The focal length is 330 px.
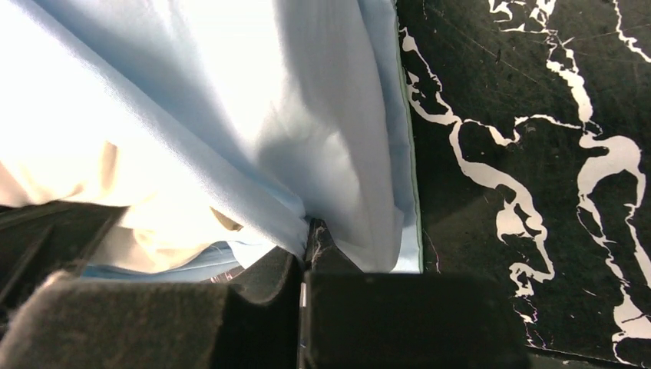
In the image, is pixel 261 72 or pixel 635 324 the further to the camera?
pixel 635 324

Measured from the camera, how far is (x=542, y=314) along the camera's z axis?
0.559 feet

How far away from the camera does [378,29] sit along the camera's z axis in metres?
0.149

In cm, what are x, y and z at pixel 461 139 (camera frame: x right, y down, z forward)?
(6.4, -2.3, 15.6)

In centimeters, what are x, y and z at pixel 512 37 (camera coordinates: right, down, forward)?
(6.9, -5.6, 12.3)

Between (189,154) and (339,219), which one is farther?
(339,219)

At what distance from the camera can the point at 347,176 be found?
137 millimetres

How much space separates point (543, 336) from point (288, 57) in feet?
0.623

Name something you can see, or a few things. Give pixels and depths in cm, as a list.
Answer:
- counter (537, 154): 13.6 cm
- pillowcase (254, 115): 12.1 cm

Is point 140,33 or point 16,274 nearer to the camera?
point 140,33

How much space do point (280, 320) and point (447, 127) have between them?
12.8 centimetres

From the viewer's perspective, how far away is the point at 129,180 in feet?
0.611

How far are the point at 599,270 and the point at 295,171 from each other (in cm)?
13.6

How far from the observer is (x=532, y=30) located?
118 mm

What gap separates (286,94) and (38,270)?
161 mm

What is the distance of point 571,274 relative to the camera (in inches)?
5.89

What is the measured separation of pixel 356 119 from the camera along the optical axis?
14.0 centimetres

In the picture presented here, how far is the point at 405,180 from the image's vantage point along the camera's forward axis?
0.180 meters
